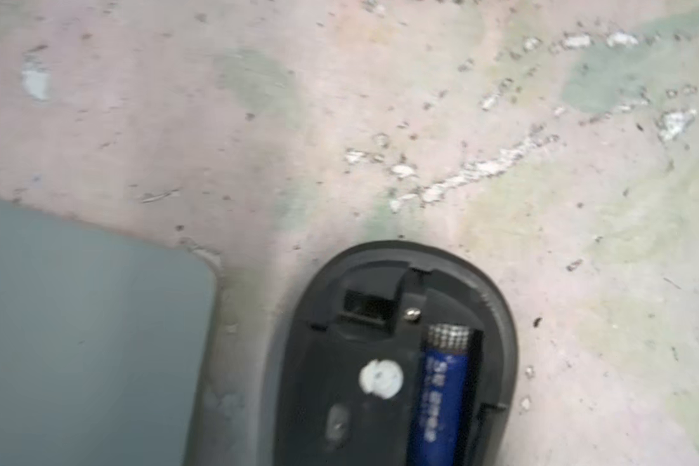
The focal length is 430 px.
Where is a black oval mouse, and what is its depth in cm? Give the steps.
Position in the image: (401, 342)
Opposite edges: (277, 396), (498, 445)
Span in the image = √((498 - 277)² + (445 - 396)²) = 226 px
True span ≈ 5.8 cm
Depth = focal length · true span / span in the image = 430 · 5.8 / 226 = 11.0 cm
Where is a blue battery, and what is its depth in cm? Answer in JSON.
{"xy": [448, 339], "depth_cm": 10.7}
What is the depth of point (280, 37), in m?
0.137
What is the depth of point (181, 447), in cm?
14.3
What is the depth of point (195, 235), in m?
0.143
